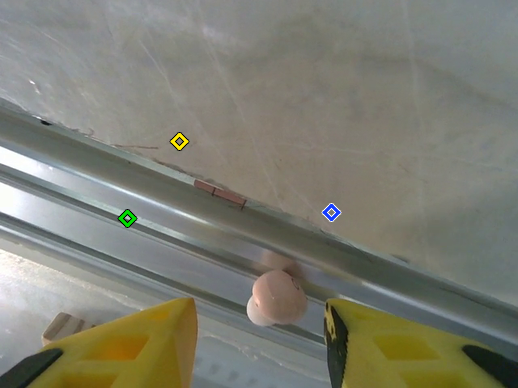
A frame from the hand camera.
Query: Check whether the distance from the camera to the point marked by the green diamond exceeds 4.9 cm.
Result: yes
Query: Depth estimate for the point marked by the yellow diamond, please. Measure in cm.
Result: 7.9 cm
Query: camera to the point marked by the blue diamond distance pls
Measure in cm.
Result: 8.3 cm
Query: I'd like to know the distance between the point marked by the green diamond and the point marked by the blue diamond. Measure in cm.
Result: 6.8 cm
